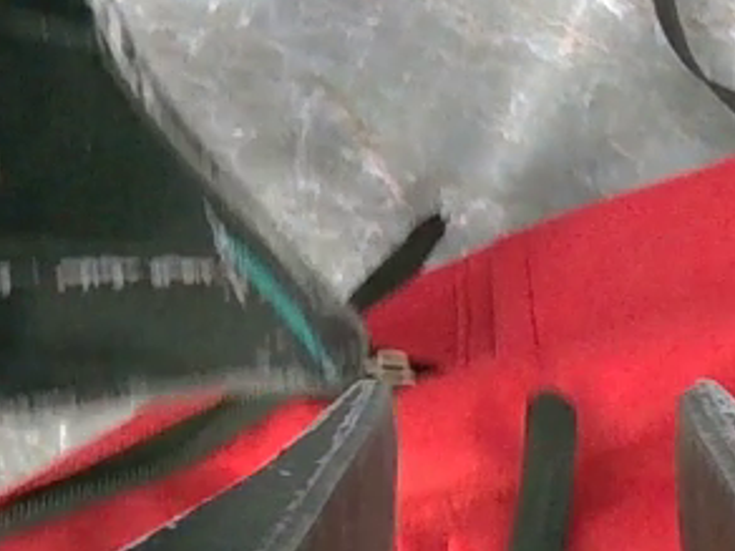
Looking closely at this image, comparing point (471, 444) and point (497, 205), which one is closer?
point (471, 444)

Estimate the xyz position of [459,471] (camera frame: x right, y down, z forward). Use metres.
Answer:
(0.020, 0.041, 0.226)

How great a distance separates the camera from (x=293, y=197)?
0.363 metres

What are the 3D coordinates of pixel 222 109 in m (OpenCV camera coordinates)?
(-0.046, -0.055, 0.372)

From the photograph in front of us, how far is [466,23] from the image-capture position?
35.3 cm

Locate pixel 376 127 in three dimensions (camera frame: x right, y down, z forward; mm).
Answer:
(4, -48, 358)

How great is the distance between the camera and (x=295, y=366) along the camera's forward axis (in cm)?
21.8

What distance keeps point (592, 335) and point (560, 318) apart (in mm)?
15

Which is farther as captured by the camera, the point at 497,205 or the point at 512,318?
the point at 497,205

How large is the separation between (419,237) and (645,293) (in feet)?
0.349

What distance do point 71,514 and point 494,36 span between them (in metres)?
0.190

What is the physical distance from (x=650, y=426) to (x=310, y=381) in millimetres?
71

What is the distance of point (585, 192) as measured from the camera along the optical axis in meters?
0.338

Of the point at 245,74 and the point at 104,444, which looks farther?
the point at 245,74

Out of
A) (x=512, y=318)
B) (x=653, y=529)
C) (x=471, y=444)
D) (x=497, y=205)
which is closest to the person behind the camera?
(x=653, y=529)

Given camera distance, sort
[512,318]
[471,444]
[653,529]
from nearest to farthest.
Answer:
[653,529] → [471,444] → [512,318]

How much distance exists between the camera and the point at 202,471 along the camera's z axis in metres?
0.267

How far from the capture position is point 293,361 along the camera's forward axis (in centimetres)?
21.8

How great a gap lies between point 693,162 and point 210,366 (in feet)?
0.606

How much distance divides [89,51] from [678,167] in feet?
0.667

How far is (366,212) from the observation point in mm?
357

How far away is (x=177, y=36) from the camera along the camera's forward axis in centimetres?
37.9

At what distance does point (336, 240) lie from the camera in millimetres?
358
